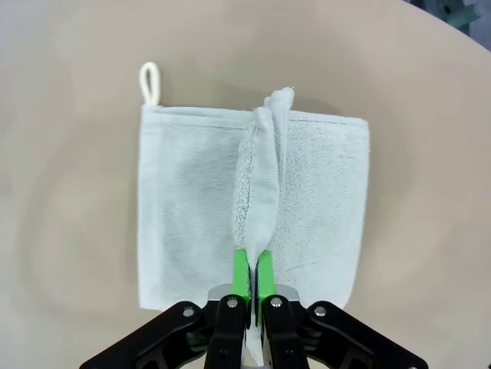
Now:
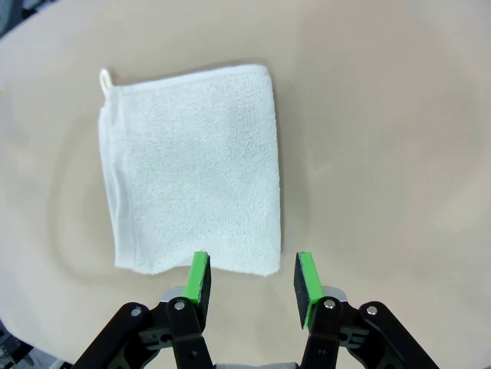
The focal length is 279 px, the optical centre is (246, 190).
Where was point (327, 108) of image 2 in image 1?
[384, 168]
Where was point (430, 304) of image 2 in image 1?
[419, 339]
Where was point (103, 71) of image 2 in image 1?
[150, 64]
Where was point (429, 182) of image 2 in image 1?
[440, 240]
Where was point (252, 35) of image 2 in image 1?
[334, 81]
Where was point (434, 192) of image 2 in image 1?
[441, 248]
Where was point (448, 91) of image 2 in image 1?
[465, 167]
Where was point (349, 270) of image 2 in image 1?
[368, 313]
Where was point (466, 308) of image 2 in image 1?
[443, 341]
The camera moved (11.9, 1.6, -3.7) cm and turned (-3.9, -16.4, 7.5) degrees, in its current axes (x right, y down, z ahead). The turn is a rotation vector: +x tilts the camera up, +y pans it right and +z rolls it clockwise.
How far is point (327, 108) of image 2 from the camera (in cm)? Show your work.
Match in image 1: (384, 168)
Lens distortion: too large to triangulate
Estimated depth ≈ 23.1 cm
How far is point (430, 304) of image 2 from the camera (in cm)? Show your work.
Match in image 1: (419, 339)
Lens distortion: too large to triangulate
Estimated depth ≈ 25.5 cm
